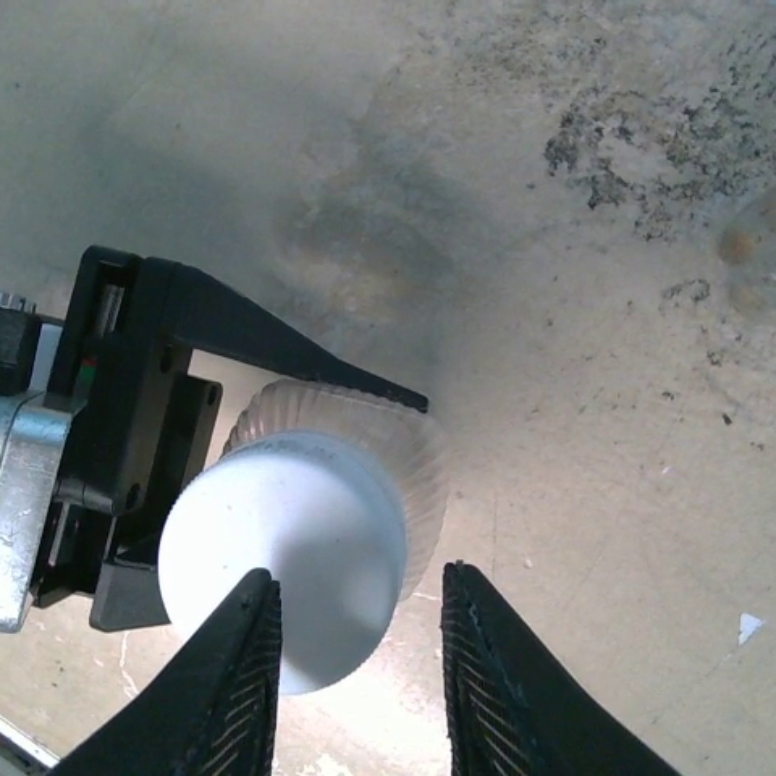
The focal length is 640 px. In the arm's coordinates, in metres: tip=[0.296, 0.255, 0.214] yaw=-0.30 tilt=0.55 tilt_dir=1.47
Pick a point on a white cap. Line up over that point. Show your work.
White cap: pixel (298, 505)
Going straight down, the gripper lands at: (372, 582)
Offset right in the image ≈ -0.012 m
Offset up in the image ≈ 0.014 m
Image right, in the arm's axes = (cos(yaw), sin(yaw)) = (cos(-0.30), sin(-0.30)) = (0.955, -0.296)
Image up, in the arm's axes = (-sin(yaw), cos(yaw)) = (0.296, 0.955)
Move = offset right × image right + offset up × image up = -0.012 × (0.955, -0.296) + 0.014 × (0.296, 0.955) = (-0.007, 0.017) m
Goal = tip + move = (0.296, 0.255) + (-0.007, 0.017) = (0.289, 0.272) m
Distance to move = √((-0.007)² + 0.017²) = 0.018 m
Lined up before moving (within 0.02 m)? 0.018 < 0.02, so yes
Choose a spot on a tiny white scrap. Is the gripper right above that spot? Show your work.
Tiny white scrap: pixel (750, 623)
Going straight down, the gripper lands at: (372, 582)
Offset right in the image ≈ 0.146 m
Offset up in the image ≈ -0.065 m
Image right, in the arm's axes = (cos(yaw), sin(yaw)) = (cos(-0.30), sin(-0.30)) = (0.955, -0.296)
Image up, in the arm's axes = (-sin(yaw), cos(yaw)) = (0.296, 0.955)
Move = offset right × image right + offset up × image up = 0.146 × (0.955, -0.296) + (-0.065) × (0.296, 0.955) = (0.120, -0.105) m
Goal = tip + move = (0.296, 0.255) + (0.120, -0.105) = (0.416, 0.150) m
Distance to move = √(0.120² + (-0.105)²) = 0.159 m
Lined up (within 0.02 m)? 0.159 ≥ 0.02, so no
